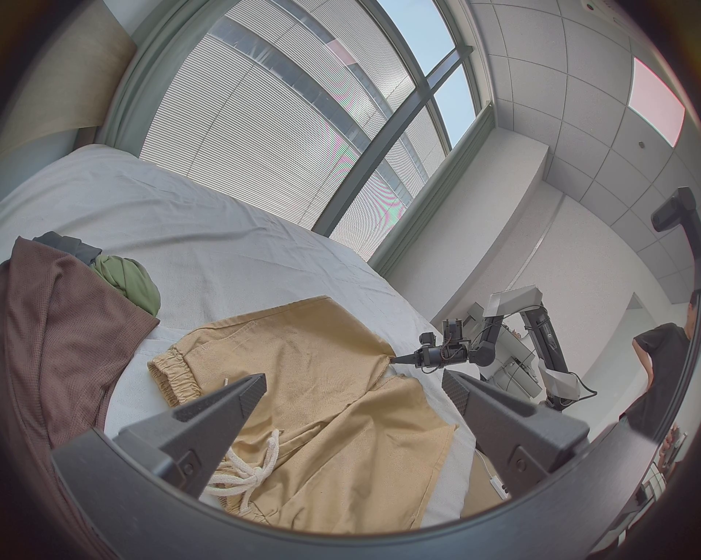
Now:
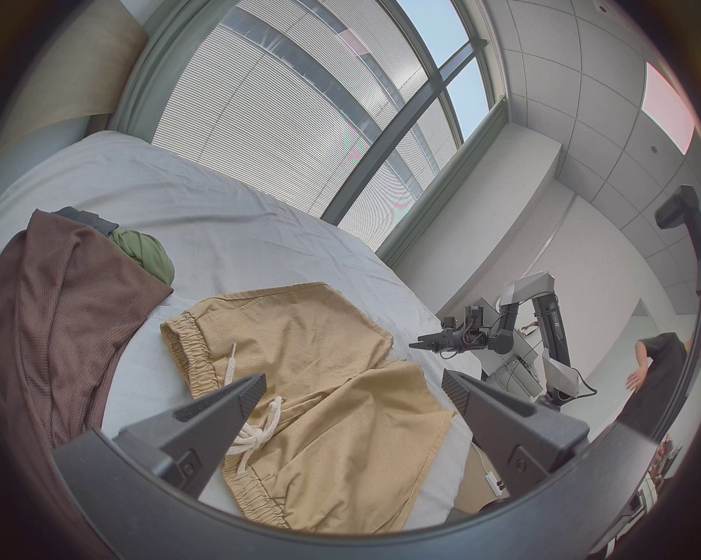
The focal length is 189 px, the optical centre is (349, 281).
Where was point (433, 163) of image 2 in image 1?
[422, 171]
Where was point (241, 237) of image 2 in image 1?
[231, 255]
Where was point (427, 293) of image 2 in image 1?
[421, 301]
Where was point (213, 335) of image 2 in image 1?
[203, 372]
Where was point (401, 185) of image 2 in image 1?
[391, 193]
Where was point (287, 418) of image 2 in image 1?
[286, 452]
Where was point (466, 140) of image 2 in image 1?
[454, 147]
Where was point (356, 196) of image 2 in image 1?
[346, 207]
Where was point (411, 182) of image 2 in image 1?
[401, 190]
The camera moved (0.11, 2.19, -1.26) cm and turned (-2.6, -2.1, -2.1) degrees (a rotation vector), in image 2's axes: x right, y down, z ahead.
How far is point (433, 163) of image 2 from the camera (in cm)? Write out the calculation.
In image 1: (422, 171)
Lens distortion: too large to triangulate
Estimated depth ≈ 171.7 cm
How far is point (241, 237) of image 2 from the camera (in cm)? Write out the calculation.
In image 1: (231, 255)
Lens distortion: too large to triangulate
Estimated depth ≈ 46.0 cm
